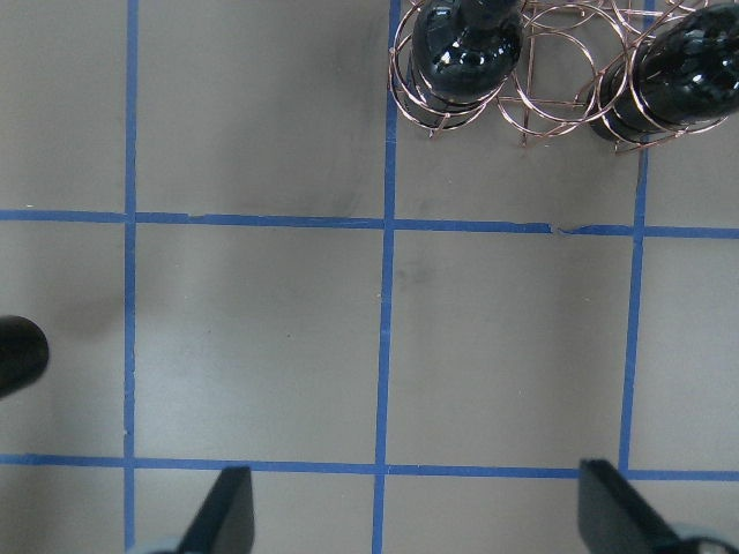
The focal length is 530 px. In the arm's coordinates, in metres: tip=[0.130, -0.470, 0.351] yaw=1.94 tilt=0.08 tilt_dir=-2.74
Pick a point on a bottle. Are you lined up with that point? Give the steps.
Bottle: at (686, 69)
Where the gripper would land: (387, 332)
Gap right in the picture ~ 0.191 m
Gap up in the picture ~ 0.187 m
Picture right, in the arm's axes = (cos(yaw), sin(yaw)) = (cos(1.94), sin(1.94)) = (-0.361, 0.933)
Picture up, in the arm's axes = (-sin(yaw), cos(yaw)) = (-0.933, -0.361)
Move = gap right * picture right + gap up * picture up = 0.191 * (-0.361, 0.933) + 0.187 * (-0.933, -0.361) = (-0.243, 0.111) m
Target = tip + move = (0.130, -0.470) + (-0.243, 0.111) = (-0.113, -0.359) m
Length of the move = sqrt((-0.243)**2 + 0.111**2) = 0.267 m
Lined up (within 0.02 m)? 0.267 >= 0.02, so no
